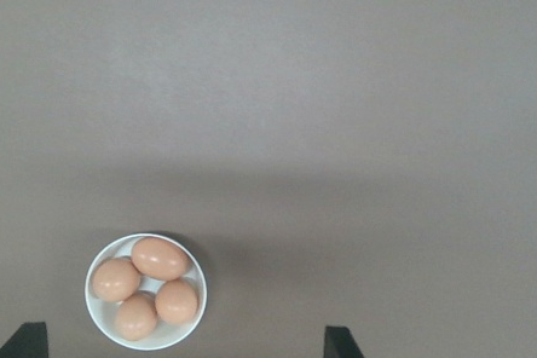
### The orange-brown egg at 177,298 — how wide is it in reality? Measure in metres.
0.040 metres

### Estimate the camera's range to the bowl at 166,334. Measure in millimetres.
468 millimetres

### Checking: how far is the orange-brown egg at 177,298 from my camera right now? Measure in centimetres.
45.8 centimetres

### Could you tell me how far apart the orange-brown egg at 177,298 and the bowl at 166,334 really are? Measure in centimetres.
4.2 centimetres

